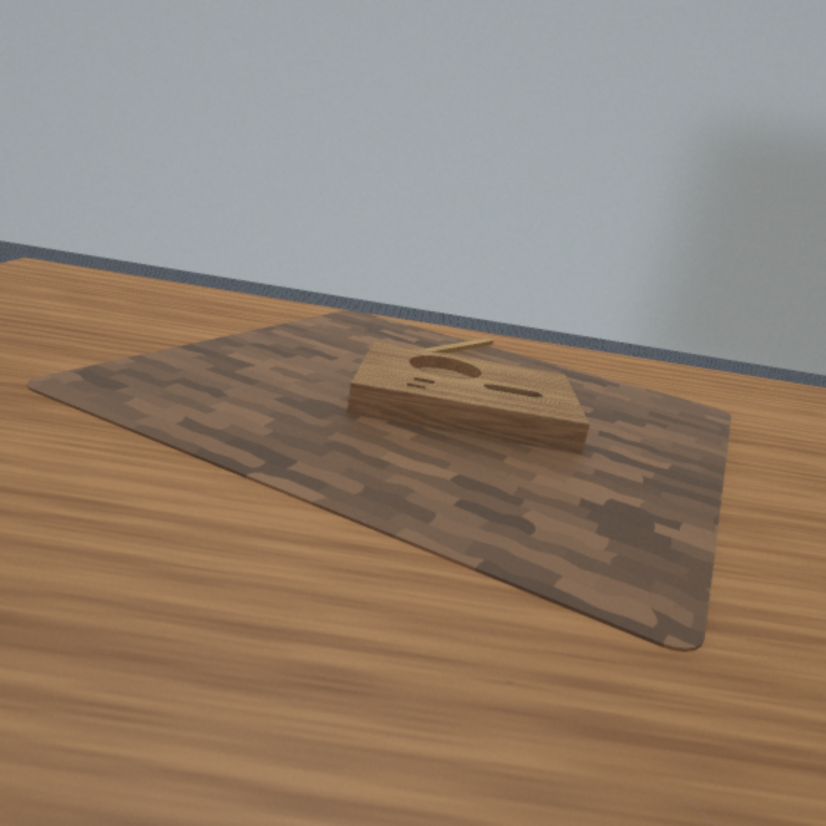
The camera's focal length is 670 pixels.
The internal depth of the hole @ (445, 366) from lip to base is 1.0 centimetres.
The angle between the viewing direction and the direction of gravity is 70°.
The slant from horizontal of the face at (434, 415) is 90°.
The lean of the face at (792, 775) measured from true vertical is 90°.
